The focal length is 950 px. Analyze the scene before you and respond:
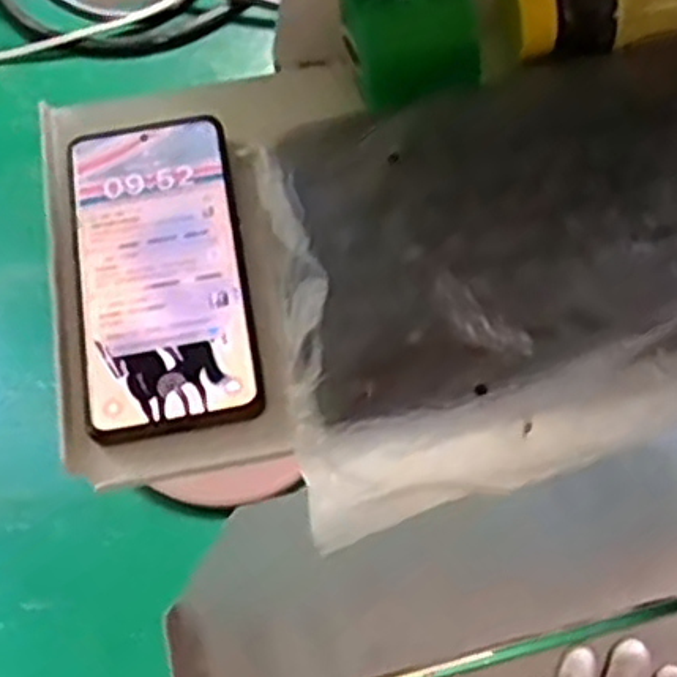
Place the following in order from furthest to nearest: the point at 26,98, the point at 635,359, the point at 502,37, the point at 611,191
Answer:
the point at 26,98 > the point at 502,37 > the point at 611,191 > the point at 635,359

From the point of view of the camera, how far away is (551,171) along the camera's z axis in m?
0.44

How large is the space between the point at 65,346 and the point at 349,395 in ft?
0.44

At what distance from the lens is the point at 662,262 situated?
1.361 ft

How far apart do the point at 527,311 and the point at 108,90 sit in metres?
1.89

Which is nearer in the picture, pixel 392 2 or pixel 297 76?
pixel 392 2

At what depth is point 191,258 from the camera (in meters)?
0.45

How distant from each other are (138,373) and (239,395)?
47 mm

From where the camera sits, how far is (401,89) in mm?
467

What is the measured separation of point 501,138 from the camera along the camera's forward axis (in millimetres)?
451

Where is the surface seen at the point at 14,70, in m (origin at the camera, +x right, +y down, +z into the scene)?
(-0.707, -0.587, 2.145)

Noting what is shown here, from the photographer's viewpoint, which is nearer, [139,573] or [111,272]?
[111,272]

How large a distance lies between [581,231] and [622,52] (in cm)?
11.8

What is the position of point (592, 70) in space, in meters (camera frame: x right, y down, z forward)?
(0.128, -0.134, 0.477)

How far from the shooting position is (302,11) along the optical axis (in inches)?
20.37

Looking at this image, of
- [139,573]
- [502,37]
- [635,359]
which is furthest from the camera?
[139,573]

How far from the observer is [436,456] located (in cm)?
37.4

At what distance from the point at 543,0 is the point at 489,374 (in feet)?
0.64

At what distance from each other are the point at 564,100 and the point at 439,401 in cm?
17.1

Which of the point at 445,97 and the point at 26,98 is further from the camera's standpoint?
the point at 26,98

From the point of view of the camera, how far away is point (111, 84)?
2123 mm

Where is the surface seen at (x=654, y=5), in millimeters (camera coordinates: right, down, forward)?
(155, -163, 467)

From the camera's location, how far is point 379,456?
1.237ft
